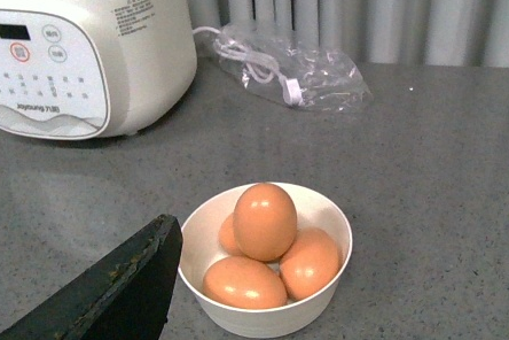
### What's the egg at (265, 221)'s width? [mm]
About 44 mm.

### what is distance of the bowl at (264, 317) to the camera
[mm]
About 275 mm.

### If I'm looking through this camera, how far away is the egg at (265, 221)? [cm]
About 29.7 cm.

